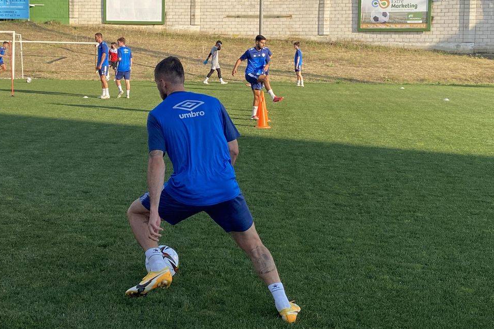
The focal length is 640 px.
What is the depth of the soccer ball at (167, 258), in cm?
495.7
